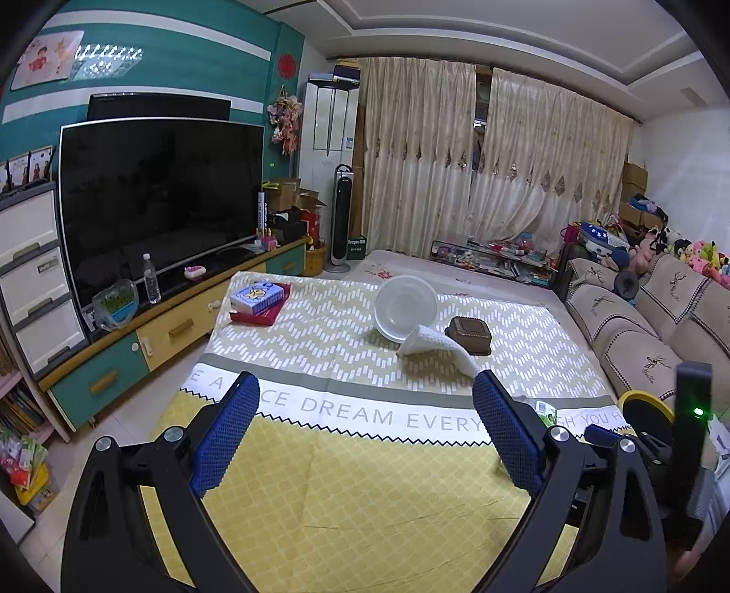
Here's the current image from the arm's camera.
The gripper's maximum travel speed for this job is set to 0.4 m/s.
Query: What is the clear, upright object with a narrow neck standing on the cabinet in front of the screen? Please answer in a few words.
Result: A plastic bottle.
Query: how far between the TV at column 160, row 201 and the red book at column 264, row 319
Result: 1.307 metres
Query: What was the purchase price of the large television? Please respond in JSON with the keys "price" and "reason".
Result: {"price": null, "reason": "The purchase price cannot be determined from the photo."}
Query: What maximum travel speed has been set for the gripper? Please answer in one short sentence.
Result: The maximum travel speed is set to 0.4 m/s.
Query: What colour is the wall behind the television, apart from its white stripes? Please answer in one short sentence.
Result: The wall is teal green.
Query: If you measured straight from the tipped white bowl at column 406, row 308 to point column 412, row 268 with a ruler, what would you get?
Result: 1.999 metres
